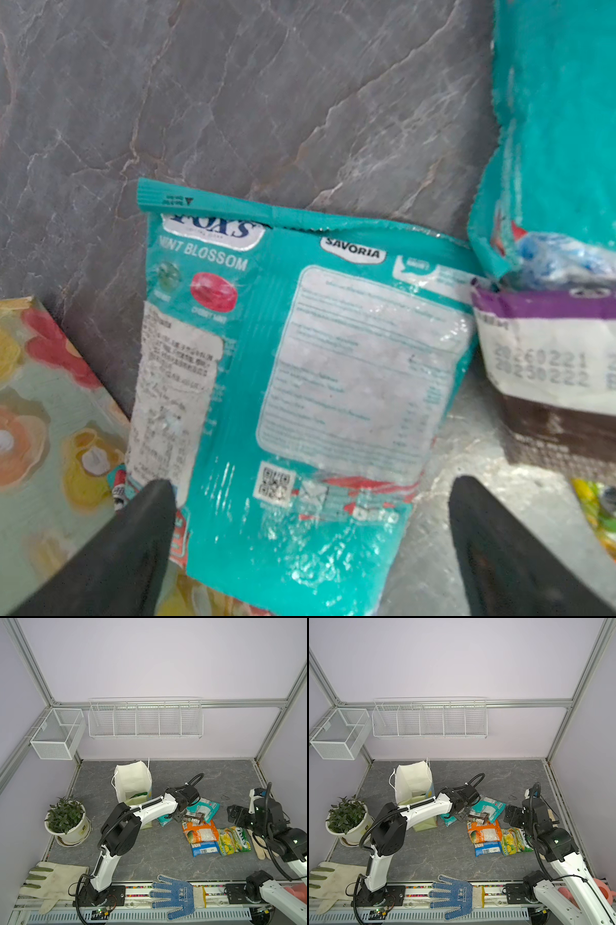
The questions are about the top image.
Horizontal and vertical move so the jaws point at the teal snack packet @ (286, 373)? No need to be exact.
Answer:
left: 0.00 meters; up: 0.02 meters
